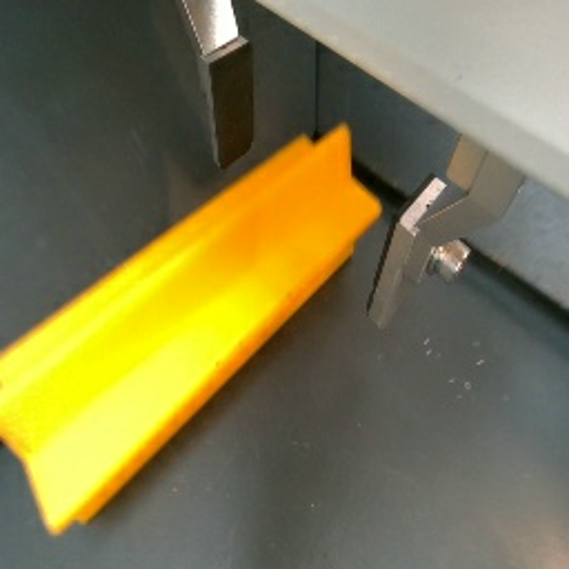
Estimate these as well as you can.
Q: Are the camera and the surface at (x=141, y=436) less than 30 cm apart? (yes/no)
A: Yes
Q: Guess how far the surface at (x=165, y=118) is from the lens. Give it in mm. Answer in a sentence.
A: Along the camera's viewing axis, the surface at (x=165, y=118) is 166 mm out.
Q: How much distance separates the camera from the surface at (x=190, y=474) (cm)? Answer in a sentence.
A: Relative to the camera, the surface at (x=190, y=474) sits at a depth of 13.6 cm.
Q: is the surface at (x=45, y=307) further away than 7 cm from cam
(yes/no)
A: Yes
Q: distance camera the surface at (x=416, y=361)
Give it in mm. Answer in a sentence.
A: Relative to the camera, the surface at (x=416, y=361) sits at a depth of 162 mm.
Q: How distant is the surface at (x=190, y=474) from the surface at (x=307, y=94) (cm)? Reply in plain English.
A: Straight-line distance, the surface at (x=307, y=94) to the surface at (x=190, y=474): 17.5 cm.
